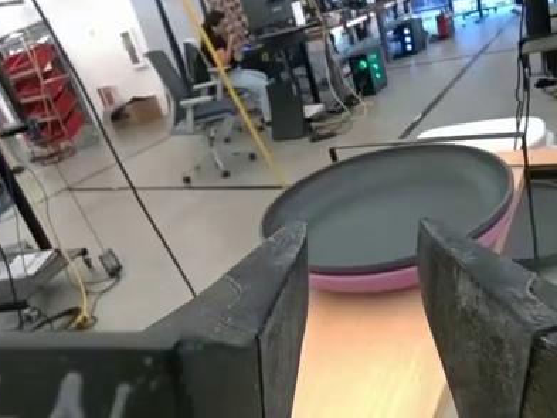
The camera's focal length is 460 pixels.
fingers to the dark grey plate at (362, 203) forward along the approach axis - 0.289 metres
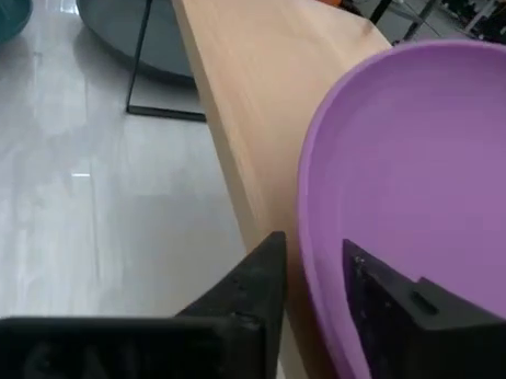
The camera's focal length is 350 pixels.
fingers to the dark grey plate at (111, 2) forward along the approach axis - 0.341 metres
